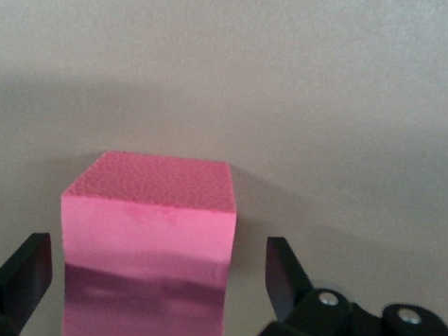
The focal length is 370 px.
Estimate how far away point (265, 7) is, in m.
0.163
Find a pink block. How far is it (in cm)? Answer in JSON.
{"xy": [148, 221], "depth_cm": 12.4}
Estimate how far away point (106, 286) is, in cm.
12.9
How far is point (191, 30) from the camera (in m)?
0.168
